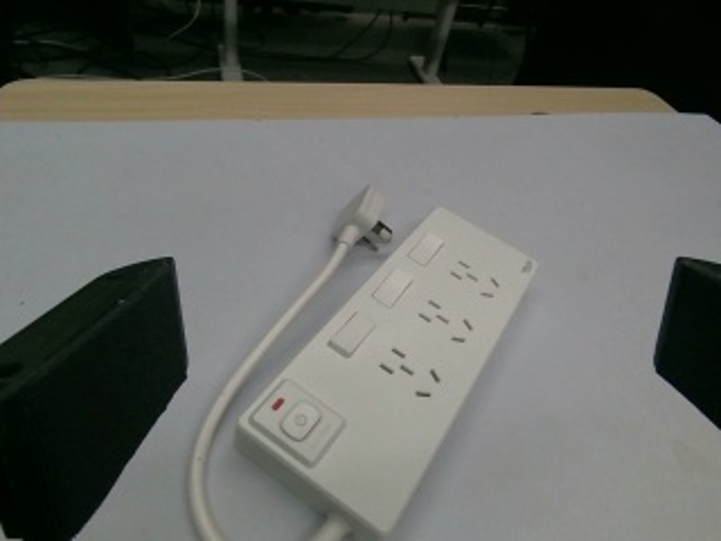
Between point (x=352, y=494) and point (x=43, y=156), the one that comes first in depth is point (x=352, y=494).
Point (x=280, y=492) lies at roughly 23.7 cm from the camera.
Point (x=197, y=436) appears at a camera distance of 24.2 cm.
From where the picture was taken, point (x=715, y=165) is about 53.7 cm away.
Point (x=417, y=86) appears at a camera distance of 55.0 cm.
